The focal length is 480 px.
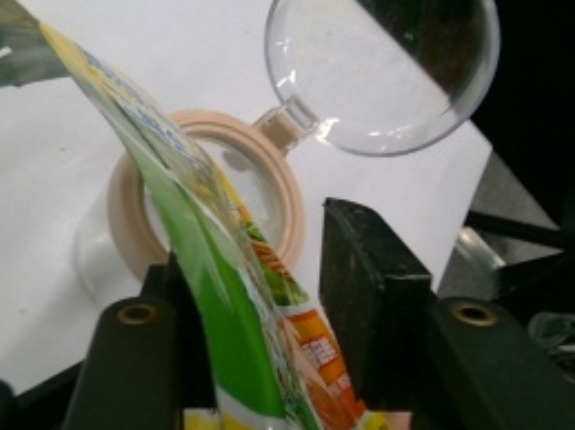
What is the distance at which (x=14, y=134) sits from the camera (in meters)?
0.234

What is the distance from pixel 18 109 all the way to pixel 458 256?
4.714 feet

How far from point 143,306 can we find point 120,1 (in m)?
0.282

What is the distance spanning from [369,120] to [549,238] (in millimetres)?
1376

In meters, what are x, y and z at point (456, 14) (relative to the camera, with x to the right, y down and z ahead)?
(0.053, -0.064, 0.164)

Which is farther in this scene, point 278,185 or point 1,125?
point 1,125

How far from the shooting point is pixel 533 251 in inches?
63.92

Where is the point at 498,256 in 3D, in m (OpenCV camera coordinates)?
(0.635, 0.127, 1.555)

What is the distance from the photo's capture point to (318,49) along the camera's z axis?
0.606 feet

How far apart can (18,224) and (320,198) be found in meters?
0.194

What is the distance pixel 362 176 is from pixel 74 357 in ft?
0.781

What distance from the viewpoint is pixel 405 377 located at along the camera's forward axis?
8.2 centimetres

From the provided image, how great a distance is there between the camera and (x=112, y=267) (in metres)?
0.242

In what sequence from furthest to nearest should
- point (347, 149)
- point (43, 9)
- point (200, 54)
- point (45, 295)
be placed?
1. point (200, 54)
2. point (43, 9)
3. point (45, 295)
4. point (347, 149)

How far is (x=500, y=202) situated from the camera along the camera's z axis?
5.398ft

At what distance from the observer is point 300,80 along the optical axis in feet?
0.627

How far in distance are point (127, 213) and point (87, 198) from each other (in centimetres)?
9.7

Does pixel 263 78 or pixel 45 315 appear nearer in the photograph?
pixel 45 315

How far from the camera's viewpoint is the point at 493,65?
0.544ft

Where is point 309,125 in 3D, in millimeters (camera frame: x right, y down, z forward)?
(8, -37, 200)

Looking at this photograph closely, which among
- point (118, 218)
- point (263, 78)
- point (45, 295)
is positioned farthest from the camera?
point (263, 78)

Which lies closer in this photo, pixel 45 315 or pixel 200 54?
pixel 45 315

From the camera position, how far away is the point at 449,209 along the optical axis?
0.410 m
